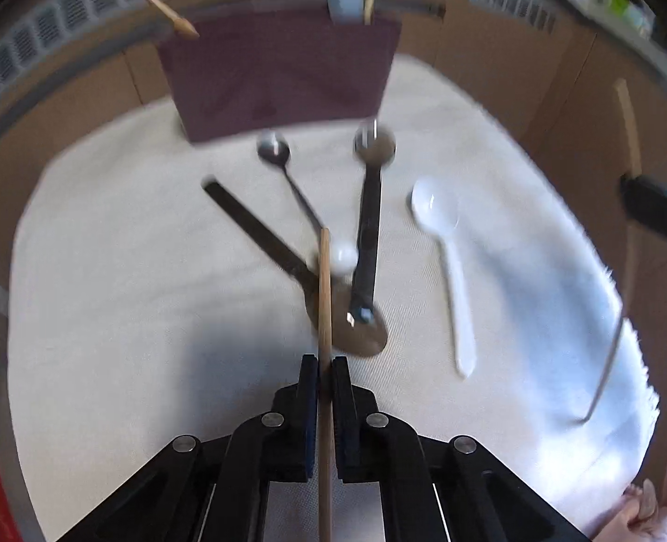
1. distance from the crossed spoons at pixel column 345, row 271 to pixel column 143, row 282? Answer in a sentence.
The distance of the crossed spoons at pixel column 345, row 271 from pixel column 143, row 282 is about 127 millimeters.
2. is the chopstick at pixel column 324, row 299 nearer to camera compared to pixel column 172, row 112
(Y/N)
Y
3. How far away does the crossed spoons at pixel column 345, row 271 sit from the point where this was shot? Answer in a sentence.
The crossed spoons at pixel column 345, row 271 appear at a camera distance of 162 millimeters.
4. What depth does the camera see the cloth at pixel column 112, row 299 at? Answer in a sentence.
Judging by eye, the cloth at pixel column 112, row 299 is 146 millimeters from the camera.
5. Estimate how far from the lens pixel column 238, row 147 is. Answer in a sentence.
Pixel column 238, row 147 appears at a camera distance of 213 millimeters.
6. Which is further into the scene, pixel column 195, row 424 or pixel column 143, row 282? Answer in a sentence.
Of pixel column 195, row 424 and pixel column 143, row 282, the more remote from the camera is pixel column 143, row 282.
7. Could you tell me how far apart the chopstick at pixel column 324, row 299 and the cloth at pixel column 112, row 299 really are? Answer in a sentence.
Taking depth into account, the chopstick at pixel column 324, row 299 and the cloth at pixel column 112, row 299 are 139 millimeters apart.
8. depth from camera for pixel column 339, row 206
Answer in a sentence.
The camera is separated from pixel column 339, row 206 by 187 millimeters.
